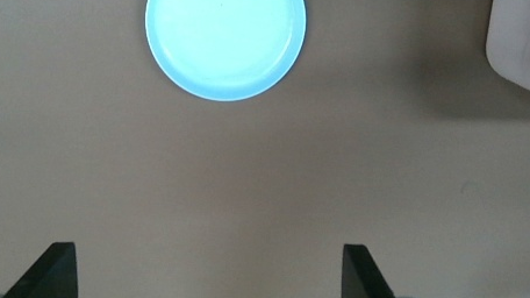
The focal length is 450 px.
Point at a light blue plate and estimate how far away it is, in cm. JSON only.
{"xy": [224, 9], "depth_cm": 53.1}
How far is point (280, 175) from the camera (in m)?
0.599
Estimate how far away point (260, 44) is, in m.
0.544
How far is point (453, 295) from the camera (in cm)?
66.2
